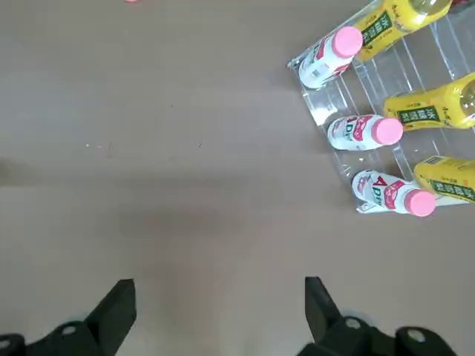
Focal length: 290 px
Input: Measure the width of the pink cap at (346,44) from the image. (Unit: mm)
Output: about 40 millimeters
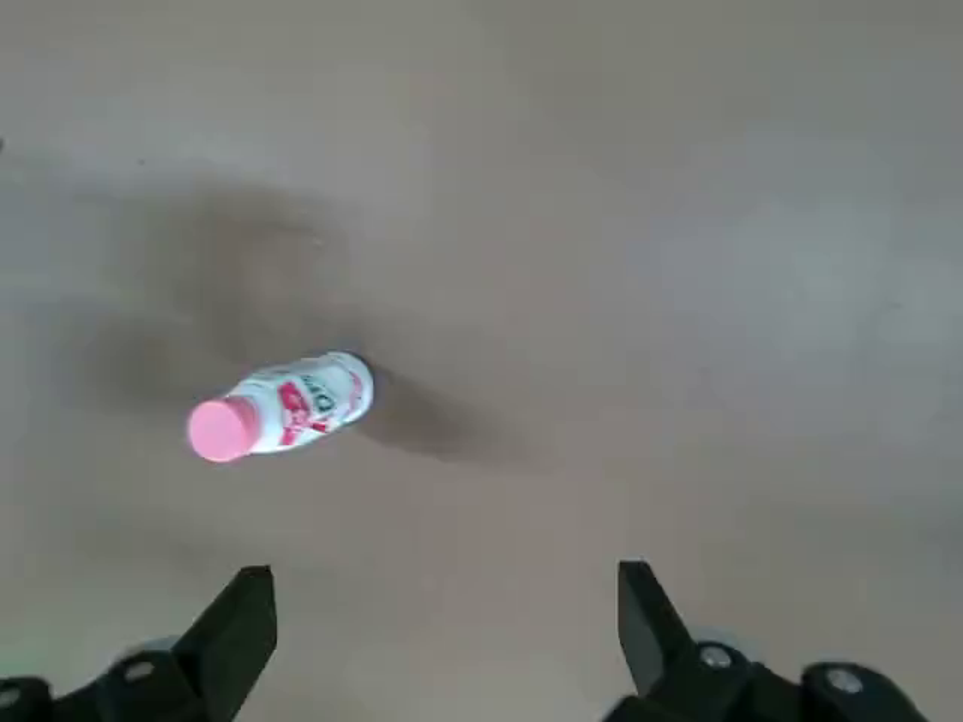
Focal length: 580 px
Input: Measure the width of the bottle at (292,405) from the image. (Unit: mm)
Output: about 60 millimeters
